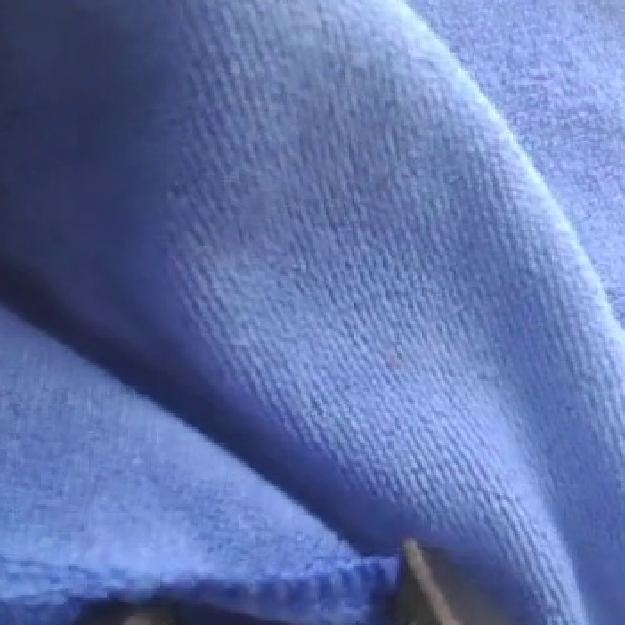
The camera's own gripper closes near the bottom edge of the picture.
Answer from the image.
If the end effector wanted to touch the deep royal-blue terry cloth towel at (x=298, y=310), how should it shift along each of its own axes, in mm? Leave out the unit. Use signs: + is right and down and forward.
1, -43, -1
